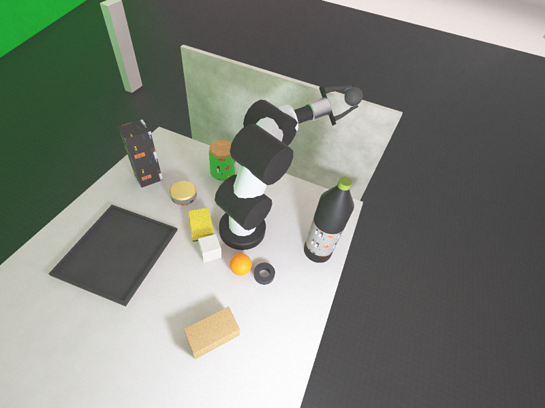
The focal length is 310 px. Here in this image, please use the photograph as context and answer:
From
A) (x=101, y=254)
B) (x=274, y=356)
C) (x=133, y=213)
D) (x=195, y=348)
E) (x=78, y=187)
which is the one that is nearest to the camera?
(x=195, y=348)

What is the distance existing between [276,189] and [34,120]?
2.154 metres

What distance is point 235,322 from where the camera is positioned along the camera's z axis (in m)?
0.752

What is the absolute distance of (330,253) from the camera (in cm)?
90.8

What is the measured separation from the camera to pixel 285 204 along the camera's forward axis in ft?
3.501

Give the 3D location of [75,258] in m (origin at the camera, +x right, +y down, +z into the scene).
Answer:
(-0.546, 0.151, 0.866)

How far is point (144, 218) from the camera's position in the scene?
0.962m

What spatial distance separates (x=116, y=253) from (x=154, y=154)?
32.2 centimetres

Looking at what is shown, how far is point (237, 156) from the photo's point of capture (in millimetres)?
770

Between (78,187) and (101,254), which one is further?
(78,187)

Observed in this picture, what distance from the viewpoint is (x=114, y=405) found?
26.22 inches

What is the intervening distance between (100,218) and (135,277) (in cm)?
23.9

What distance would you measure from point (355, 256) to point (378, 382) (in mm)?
636

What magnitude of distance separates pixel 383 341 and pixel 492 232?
3.694 ft

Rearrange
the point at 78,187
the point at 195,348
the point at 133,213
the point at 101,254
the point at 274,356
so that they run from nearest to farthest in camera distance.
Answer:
the point at 195,348 → the point at 274,356 → the point at 101,254 → the point at 133,213 → the point at 78,187

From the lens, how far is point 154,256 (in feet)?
2.931

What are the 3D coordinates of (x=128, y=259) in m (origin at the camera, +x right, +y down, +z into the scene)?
(-0.406, 0.157, 0.879)

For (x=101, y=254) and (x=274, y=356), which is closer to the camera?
(x=274, y=356)

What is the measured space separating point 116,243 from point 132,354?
1.055ft

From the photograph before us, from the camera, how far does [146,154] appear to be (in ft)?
3.176

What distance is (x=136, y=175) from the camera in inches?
40.19

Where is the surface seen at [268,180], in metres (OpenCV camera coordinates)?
(-0.009, -0.058, 0.770)

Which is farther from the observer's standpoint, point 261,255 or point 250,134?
point 261,255
